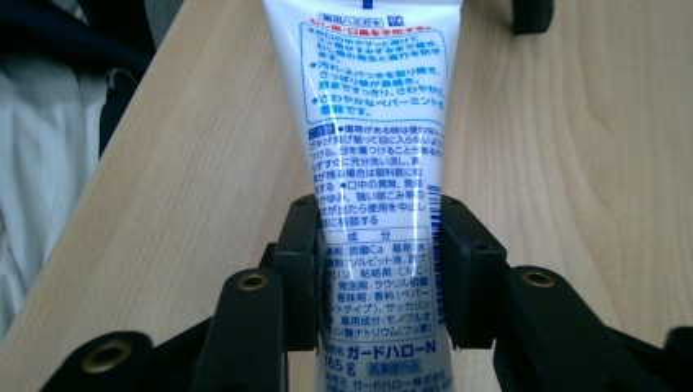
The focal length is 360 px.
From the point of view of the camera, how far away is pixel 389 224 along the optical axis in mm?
81

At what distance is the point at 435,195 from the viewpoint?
0.273ft

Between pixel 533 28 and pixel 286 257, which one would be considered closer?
pixel 286 257

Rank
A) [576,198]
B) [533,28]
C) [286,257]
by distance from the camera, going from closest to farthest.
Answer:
[286,257]
[576,198]
[533,28]

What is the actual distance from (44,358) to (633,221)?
0.28 meters

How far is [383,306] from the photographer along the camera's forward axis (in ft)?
0.26

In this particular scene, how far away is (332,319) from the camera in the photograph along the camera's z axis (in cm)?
8.2

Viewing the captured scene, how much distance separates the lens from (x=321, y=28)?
0.272 ft

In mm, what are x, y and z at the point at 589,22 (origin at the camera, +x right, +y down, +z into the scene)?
(162, -116, 235)

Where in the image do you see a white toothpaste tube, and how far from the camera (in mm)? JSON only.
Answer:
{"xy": [371, 147], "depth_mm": 81}

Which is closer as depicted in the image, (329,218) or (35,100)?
(329,218)

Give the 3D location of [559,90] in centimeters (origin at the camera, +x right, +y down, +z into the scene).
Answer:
(12.8, -6.3, 21.2)

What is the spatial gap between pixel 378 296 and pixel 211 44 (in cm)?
17.9

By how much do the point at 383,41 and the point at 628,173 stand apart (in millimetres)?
188

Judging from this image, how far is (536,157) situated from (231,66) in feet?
0.57

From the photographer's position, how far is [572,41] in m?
0.23

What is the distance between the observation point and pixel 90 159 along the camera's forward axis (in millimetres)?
214

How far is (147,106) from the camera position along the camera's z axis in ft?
0.59
